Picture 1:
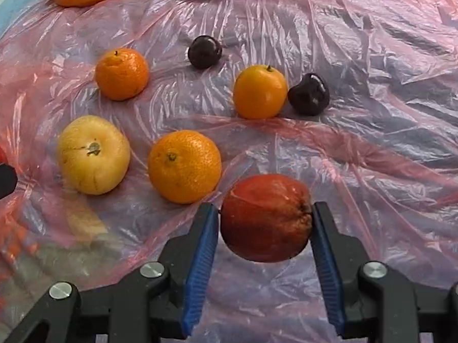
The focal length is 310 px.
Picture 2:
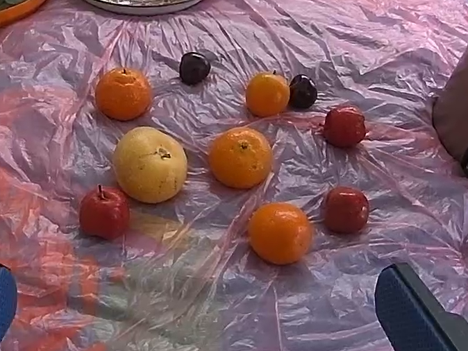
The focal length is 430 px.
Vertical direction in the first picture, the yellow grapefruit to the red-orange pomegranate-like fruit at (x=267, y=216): down.
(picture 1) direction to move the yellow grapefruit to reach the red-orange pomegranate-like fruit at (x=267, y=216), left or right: right
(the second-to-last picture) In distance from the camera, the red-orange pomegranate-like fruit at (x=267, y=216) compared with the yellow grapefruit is closer.
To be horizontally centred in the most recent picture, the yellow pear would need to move right.
